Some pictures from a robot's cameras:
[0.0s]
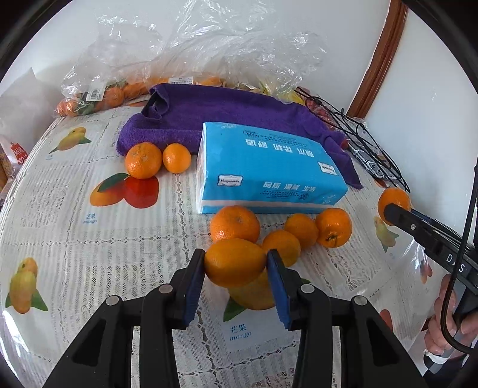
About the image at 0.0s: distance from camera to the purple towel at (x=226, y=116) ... 31 cm
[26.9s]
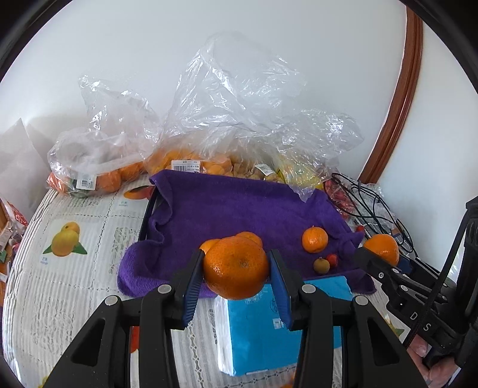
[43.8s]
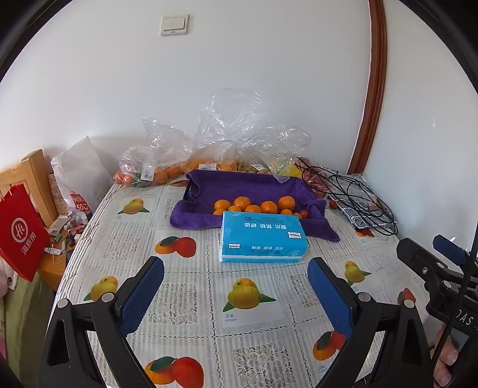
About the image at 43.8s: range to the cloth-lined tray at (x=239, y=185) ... 54 cm
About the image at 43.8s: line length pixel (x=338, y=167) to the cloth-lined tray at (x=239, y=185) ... 52 cm
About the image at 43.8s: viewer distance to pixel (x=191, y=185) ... 49 cm
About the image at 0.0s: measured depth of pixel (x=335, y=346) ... 12 cm
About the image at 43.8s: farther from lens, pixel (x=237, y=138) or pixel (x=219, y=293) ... pixel (x=237, y=138)
